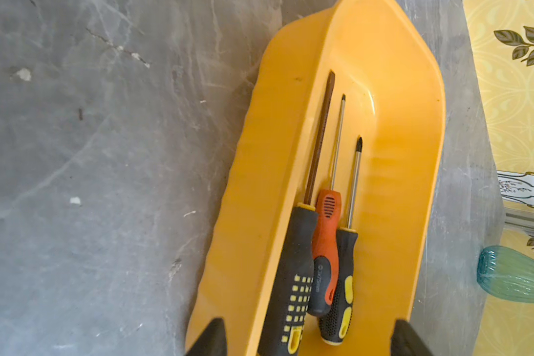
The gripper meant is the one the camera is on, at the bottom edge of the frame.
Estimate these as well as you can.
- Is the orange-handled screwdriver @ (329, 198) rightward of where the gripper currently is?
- yes
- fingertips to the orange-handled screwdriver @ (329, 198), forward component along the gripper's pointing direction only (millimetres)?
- 154 mm
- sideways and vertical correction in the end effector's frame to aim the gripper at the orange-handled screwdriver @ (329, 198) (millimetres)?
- right: 20 mm, down: 59 mm
